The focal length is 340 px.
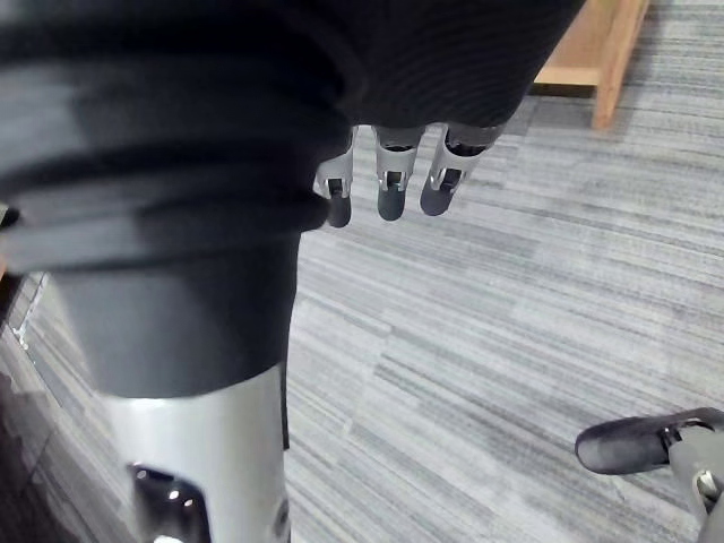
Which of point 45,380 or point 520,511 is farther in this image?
point 45,380

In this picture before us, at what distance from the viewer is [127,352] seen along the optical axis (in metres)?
0.053

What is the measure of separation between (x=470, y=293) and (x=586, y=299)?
0.185 m

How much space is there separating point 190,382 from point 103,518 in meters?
1.289

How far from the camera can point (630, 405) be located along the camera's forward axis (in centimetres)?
51.6

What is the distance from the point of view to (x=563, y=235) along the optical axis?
0.614 meters

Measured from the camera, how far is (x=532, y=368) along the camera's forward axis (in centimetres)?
57.7

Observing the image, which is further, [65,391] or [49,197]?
[65,391]

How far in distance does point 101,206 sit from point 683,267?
0.735 metres

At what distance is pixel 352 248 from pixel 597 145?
51.0cm

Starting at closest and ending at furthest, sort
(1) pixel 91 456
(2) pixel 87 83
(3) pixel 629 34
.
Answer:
(2) pixel 87 83 → (3) pixel 629 34 → (1) pixel 91 456

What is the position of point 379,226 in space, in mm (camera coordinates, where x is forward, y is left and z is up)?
(774, -60, 130)

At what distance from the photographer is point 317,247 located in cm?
83.1

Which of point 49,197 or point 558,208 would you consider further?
point 558,208

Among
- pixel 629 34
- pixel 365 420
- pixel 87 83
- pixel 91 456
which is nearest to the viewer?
pixel 87 83

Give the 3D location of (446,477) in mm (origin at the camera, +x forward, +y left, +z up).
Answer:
(579, -158, -328)

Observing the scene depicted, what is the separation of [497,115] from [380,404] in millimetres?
636

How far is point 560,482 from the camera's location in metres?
0.519

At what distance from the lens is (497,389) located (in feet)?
1.933

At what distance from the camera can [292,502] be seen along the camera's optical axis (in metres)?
0.690

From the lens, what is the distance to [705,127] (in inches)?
22.31

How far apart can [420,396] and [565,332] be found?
27.0 centimetres

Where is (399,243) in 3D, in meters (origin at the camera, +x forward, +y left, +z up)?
(0.740, -0.101, 0.087)
